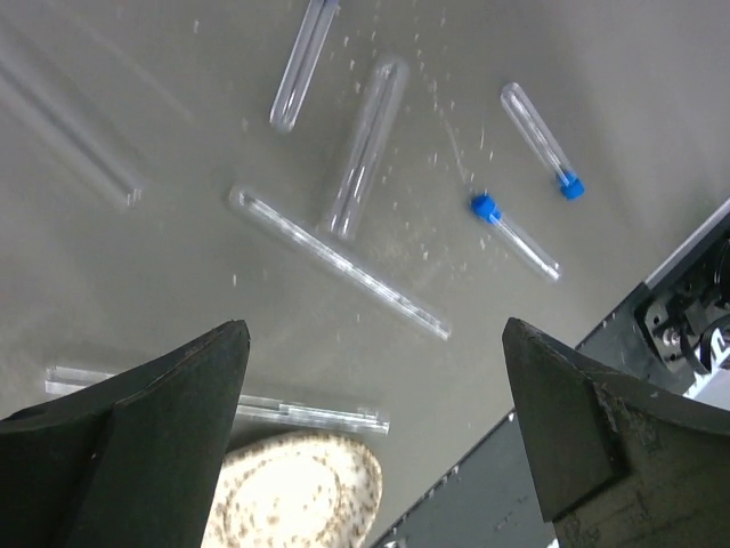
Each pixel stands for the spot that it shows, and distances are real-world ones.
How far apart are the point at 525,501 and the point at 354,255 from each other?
0.228 metres

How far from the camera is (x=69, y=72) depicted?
19.2cm

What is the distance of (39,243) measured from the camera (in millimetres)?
197

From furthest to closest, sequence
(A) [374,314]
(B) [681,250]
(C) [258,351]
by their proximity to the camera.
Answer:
(B) [681,250] > (A) [374,314] > (C) [258,351]

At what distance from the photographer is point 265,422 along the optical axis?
0.247 meters

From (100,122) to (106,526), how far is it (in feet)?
0.601

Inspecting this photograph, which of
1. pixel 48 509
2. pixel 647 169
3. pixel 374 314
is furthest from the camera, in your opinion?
pixel 647 169

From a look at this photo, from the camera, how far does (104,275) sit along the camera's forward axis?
8.19 inches

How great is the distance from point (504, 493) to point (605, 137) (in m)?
0.262

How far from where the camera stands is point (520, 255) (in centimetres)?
29.7

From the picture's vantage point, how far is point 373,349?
266mm

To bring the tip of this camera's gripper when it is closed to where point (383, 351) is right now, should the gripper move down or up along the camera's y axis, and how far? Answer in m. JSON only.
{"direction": "down", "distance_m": 0.027}

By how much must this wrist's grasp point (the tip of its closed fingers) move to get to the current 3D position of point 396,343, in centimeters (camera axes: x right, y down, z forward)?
(1.5, 2.2, 12.2)

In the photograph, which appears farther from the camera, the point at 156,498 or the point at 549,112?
the point at 549,112

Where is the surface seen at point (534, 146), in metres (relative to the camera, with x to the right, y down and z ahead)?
(0.106, -0.083, 0.288)

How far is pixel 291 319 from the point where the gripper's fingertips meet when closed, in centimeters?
10.5

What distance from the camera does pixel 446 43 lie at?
0.837ft

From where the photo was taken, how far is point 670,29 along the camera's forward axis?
318 mm

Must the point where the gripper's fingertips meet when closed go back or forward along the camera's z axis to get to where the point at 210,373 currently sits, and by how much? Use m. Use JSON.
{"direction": "back", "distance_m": 0.033}

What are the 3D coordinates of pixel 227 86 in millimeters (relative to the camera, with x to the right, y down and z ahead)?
(-70, -92, 216)

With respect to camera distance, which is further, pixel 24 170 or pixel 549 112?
pixel 549 112

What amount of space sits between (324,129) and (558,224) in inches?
6.82

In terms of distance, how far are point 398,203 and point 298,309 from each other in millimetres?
83

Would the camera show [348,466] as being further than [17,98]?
Yes

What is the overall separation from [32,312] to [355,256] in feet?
0.513

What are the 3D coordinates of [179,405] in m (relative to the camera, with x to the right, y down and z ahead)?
(-0.043, 0.029, 0.099)

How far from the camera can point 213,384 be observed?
11.9 centimetres
